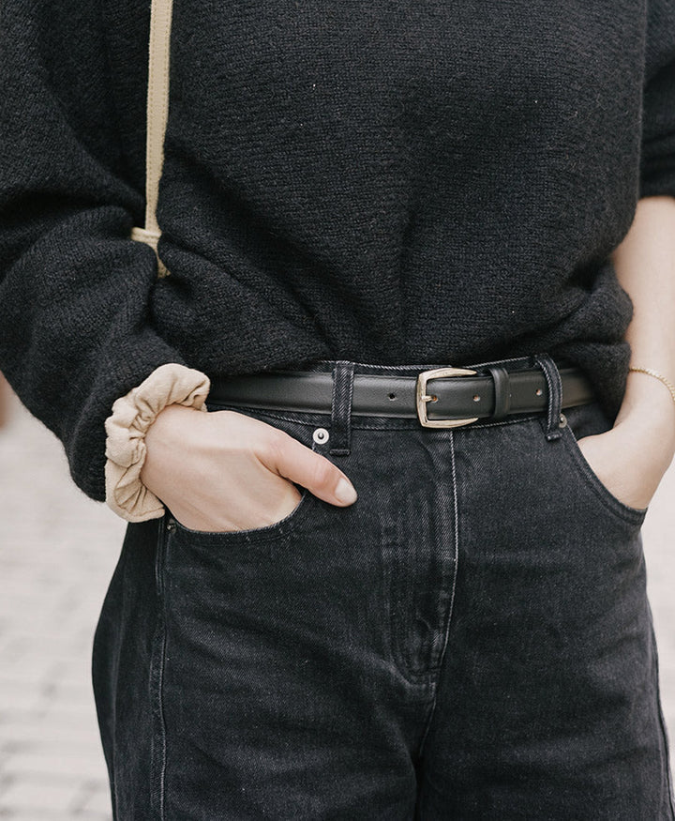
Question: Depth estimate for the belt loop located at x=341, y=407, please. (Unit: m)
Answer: ~0.868 meters

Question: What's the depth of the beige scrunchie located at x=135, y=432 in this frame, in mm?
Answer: ~849 millimeters

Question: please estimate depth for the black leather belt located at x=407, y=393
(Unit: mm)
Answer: ~878 millimeters

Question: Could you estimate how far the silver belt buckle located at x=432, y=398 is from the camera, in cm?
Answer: ~87.5 centimeters

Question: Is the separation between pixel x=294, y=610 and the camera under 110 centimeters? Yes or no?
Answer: yes

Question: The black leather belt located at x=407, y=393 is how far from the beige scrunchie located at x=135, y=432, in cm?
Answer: ~17.3 centimeters

